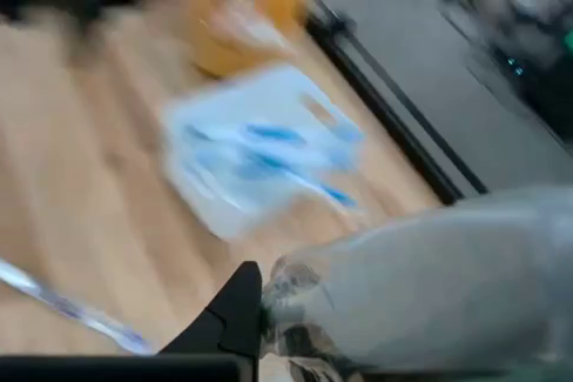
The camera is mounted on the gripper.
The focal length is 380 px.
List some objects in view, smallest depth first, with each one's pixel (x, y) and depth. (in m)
1. orange container: [227, 38], 0.468 m
2. white plastic cutting board: [281, 94], 0.471 m

